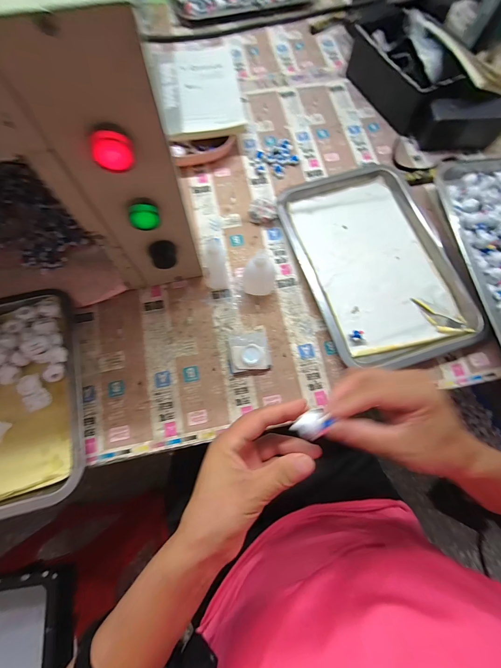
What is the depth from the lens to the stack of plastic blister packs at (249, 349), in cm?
36.7
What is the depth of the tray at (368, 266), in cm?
41.4
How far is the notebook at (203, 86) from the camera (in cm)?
48.2
